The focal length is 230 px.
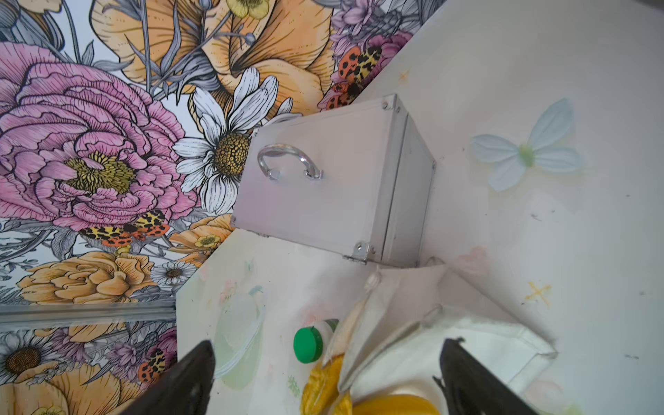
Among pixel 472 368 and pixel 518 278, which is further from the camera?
pixel 518 278

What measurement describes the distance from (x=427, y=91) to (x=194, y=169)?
1.559 ft

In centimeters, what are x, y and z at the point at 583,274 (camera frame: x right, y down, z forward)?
(26.7, 5.5, 24.0)

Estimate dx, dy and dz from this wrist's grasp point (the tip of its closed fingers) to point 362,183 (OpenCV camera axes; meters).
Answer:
(0.038, -0.083, 0.151)

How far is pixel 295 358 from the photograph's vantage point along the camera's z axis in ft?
1.423

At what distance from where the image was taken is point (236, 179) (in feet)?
1.826

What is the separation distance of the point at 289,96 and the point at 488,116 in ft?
1.124

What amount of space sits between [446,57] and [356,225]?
0.353m

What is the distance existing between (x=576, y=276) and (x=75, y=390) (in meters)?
1.015

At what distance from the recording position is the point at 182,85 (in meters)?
0.373

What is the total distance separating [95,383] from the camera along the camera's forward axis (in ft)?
2.002

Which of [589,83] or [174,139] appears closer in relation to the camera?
[589,83]

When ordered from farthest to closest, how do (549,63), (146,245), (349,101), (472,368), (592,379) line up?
(146,245) > (349,101) > (549,63) > (592,379) > (472,368)

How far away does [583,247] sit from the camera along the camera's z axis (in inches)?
9.65

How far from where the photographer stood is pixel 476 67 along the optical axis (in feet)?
1.187

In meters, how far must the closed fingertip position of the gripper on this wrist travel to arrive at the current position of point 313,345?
0.236

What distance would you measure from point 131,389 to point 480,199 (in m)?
0.947

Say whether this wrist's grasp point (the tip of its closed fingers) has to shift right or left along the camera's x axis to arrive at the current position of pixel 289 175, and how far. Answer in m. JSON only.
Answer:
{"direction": "left", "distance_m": 0.051}

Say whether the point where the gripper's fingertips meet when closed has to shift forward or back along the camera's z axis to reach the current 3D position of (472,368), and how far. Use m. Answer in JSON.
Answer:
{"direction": "back", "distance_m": 0.019}

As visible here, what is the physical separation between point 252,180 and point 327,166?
0.144 m

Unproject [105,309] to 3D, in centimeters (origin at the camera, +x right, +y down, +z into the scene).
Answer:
(-66.0, 25.7, 69.3)

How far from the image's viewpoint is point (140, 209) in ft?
1.672

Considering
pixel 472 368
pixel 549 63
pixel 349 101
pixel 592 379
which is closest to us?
pixel 472 368

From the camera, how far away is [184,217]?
576 millimetres

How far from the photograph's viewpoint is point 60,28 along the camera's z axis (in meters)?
0.284

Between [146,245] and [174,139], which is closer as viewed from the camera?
[174,139]

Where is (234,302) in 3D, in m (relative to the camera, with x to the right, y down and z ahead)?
(-0.228, 0.201, 0.581)
